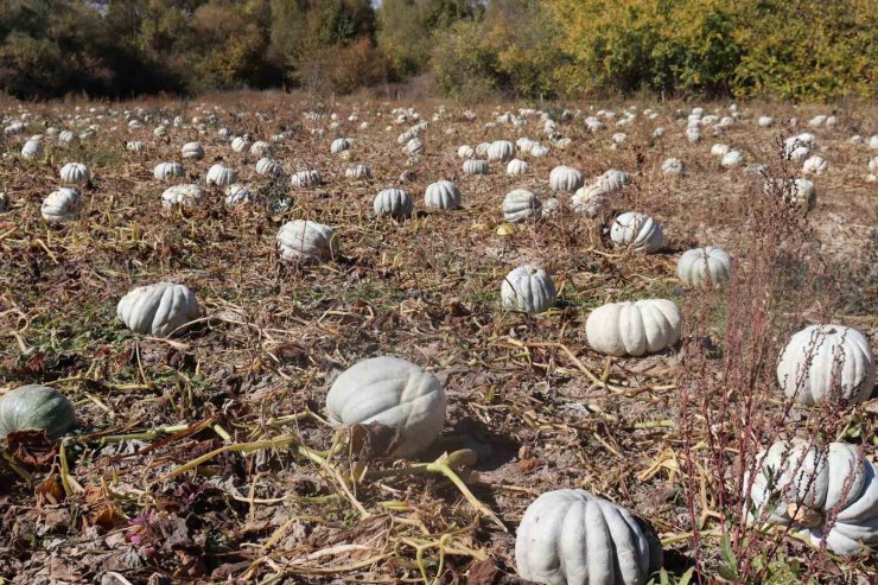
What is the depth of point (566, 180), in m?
7.19
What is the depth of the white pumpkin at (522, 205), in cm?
609.4
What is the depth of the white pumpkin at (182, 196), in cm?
669.9
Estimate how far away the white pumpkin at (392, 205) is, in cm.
642.6
